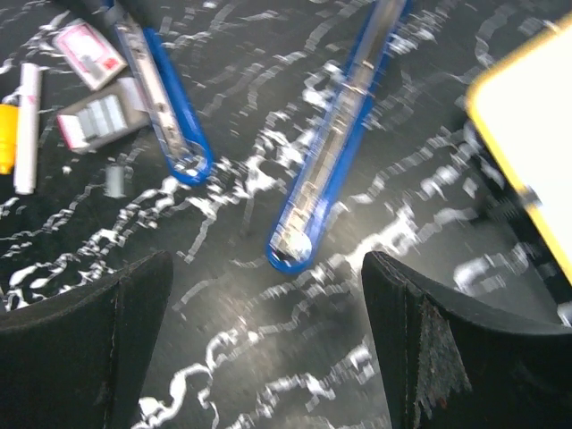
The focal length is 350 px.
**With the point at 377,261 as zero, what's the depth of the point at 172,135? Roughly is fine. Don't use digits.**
one hundred seventy-two millimetres

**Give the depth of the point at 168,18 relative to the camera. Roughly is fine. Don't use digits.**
three hundred twenty-two millimetres

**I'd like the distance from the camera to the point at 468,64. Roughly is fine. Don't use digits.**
two hundred eighty-one millimetres

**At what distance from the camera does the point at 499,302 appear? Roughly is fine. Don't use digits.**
two hundred fifty millimetres

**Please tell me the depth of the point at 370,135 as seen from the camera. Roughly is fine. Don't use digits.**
two hundred eighty-one millimetres

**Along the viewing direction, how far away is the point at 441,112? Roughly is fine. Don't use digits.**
two hundred seventy-eight millimetres

